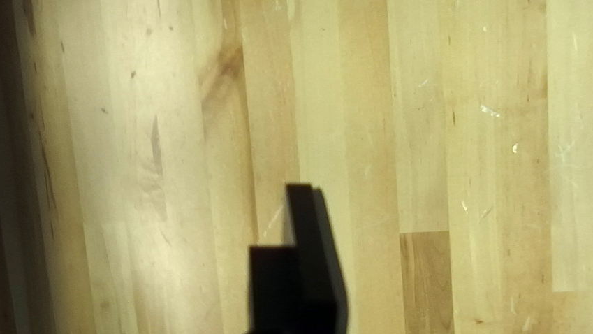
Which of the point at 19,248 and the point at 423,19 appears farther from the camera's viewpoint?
the point at 19,248

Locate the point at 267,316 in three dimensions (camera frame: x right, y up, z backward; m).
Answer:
(-0.005, -0.024, -0.115)

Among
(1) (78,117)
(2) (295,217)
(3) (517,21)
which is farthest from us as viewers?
(1) (78,117)

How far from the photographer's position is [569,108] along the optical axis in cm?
53.8

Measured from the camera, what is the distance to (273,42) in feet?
1.808

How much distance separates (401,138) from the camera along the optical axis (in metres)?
0.550

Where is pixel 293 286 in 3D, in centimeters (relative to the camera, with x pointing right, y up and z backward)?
(-0.1, -1.9, -12.0)

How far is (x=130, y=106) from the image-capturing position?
0.566m

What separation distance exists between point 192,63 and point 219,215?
0.382ft

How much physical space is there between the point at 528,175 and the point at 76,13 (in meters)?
0.354

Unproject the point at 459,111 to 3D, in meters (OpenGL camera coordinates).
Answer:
(0.115, 0.039, -0.545)

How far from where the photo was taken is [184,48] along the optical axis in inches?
21.95

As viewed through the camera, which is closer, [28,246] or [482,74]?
[482,74]

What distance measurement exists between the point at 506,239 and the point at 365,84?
15.2 cm

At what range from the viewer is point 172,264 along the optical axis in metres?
0.576

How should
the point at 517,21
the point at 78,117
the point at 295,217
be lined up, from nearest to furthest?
the point at 295,217, the point at 517,21, the point at 78,117

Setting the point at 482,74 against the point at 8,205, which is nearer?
the point at 482,74

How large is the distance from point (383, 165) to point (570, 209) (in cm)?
13.5

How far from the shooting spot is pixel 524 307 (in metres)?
0.555

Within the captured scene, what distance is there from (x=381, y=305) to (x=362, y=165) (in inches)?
4.23

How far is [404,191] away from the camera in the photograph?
1.818 ft

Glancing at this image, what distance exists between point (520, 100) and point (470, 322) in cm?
16.5

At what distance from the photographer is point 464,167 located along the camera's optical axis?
1.800 ft
